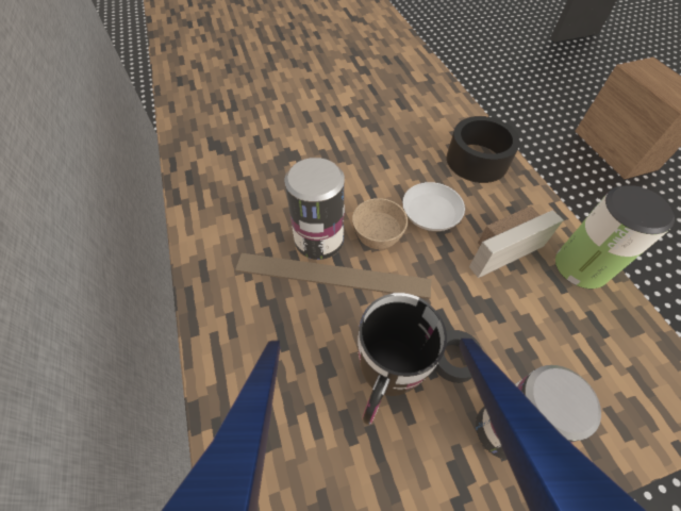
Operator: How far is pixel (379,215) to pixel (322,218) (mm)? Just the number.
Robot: 131
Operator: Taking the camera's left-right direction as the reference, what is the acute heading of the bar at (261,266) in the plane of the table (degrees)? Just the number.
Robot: 9
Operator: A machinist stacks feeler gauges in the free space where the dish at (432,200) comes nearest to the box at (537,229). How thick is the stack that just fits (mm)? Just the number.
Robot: 55
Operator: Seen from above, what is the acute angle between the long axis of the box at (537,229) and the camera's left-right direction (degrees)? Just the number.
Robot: 27
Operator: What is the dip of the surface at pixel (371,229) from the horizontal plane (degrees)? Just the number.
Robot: 0
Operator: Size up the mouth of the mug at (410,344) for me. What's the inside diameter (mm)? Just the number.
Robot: 74
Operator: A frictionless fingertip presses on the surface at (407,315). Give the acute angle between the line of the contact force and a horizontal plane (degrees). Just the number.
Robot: 2
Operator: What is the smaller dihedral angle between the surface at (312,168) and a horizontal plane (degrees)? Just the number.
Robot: 0
